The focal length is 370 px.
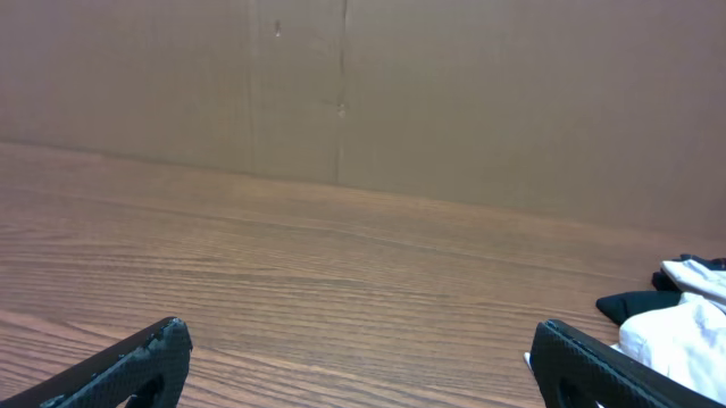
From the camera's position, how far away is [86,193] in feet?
1.767

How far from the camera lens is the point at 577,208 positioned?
60.0 cm

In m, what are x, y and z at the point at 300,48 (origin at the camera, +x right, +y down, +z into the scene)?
(-0.094, -0.235, 0.554)

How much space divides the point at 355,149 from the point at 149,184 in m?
0.334

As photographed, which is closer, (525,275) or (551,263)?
(525,275)

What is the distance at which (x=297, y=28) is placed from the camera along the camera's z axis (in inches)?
21.36

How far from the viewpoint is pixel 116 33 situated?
0.581 metres

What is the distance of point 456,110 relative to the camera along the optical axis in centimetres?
56.3

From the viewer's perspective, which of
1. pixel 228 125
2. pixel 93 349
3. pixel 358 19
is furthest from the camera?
pixel 228 125

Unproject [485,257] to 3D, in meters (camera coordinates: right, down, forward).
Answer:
(0.159, 0.069, 0.479)

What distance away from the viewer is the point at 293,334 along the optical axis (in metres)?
0.333

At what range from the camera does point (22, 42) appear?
608 mm

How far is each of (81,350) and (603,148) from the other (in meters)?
0.680

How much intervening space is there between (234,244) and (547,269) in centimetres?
39.3

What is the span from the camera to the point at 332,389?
0.944 feet

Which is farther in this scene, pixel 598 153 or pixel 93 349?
pixel 598 153

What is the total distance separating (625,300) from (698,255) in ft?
0.841

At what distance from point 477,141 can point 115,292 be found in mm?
512

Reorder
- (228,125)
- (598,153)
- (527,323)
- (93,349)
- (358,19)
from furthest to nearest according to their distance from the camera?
(228,125)
(598,153)
(358,19)
(527,323)
(93,349)

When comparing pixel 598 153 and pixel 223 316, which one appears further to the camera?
pixel 598 153

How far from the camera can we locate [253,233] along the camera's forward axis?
0.480 meters

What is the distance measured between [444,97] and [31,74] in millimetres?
707

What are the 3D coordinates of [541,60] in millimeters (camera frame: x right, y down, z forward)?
(252, -202, 519)
